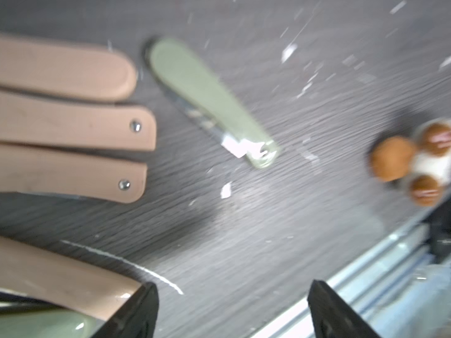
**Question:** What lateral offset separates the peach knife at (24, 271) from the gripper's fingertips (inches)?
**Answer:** left: 4.1

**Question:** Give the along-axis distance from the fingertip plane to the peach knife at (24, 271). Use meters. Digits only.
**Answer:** 0.010

